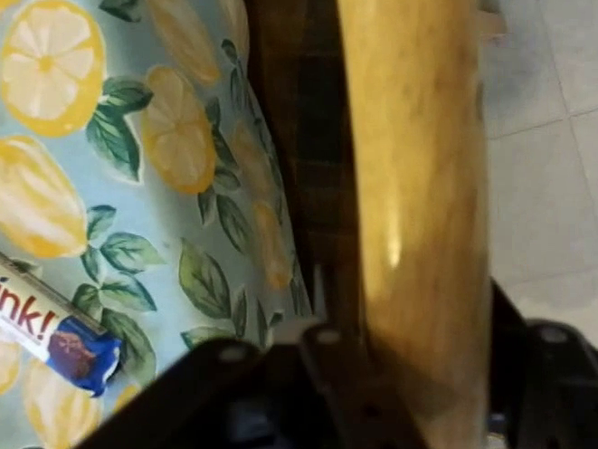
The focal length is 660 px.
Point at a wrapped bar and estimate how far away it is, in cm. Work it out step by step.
Position in the image: (36, 314)
Edge pixels: (13, 336), (49, 287)
Apparent size = sqrt((49 - 13)^2 + (336 - 287)^2) = 61 px
Physical size ≈ 3.7 cm
Distance from the camera = focal length * physical size / apparent size = 660 * 3.7 / 61 = 40.0 cm
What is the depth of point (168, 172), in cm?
38.6
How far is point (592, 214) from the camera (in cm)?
102.1
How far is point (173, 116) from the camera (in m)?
0.403
